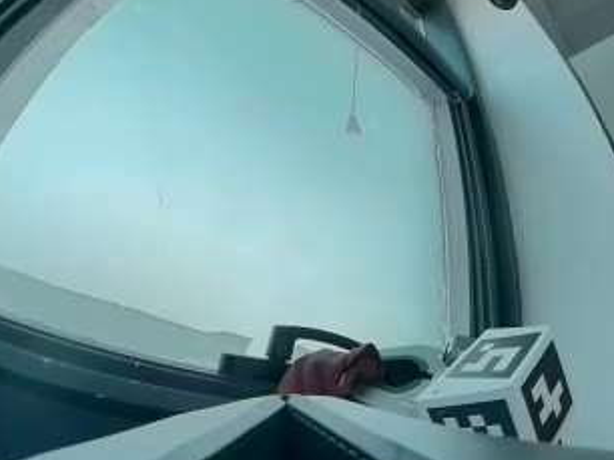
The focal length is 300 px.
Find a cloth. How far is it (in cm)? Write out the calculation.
Location: (326, 370)
Endpoints: (282, 378), (382, 367)
Size in pixels = √((382 - 282)² + (378 - 367)²) = 101 px
True size ≈ 9.0 cm
Depth = focal length · true size / size in pixels = 300 · 9.0 / 101 = 26.7 cm
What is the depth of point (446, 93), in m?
0.665
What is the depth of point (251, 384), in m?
0.259
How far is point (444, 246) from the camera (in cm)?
58.0
